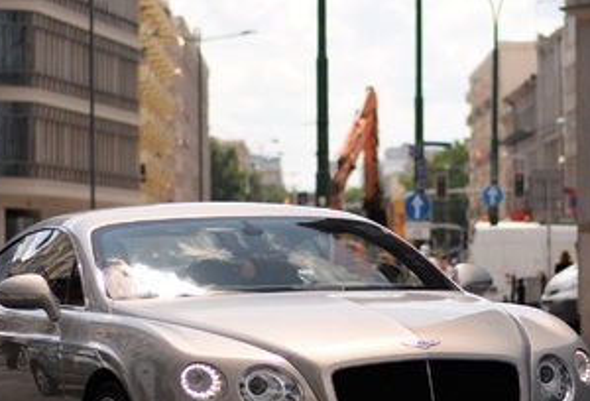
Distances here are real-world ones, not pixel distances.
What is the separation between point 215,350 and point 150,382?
12.8 inches

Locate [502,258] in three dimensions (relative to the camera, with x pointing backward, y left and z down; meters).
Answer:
(-64.64, -5.31, 1.49)

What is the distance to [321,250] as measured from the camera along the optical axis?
11265 mm

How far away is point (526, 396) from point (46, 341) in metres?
2.36

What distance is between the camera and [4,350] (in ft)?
38.3

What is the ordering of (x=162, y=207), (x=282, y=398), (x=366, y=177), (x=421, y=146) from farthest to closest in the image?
1. (x=366, y=177)
2. (x=421, y=146)
3. (x=162, y=207)
4. (x=282, y=398)

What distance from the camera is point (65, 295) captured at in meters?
11.4

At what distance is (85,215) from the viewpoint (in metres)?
11.9

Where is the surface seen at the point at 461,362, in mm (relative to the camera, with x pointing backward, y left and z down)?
(-9848, -649, 634)

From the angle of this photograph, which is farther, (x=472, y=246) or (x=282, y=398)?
(x=472, y=246)

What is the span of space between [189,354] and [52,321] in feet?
5.11

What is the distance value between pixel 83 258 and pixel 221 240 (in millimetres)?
650

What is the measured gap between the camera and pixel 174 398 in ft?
32.1

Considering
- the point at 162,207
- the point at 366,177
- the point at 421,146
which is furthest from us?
the point at 366,177

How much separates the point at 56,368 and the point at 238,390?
1.49m

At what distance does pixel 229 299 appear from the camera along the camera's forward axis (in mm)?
10561

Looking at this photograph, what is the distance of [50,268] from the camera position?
1176cm

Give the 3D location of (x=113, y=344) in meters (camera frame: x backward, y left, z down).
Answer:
(-10.37, 0.75, 0.59)

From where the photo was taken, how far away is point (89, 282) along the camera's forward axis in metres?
11.1

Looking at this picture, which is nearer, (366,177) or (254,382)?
(254,382)

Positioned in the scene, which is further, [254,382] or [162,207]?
[162,207]

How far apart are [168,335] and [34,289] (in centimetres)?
131

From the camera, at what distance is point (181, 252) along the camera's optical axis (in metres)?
11.1
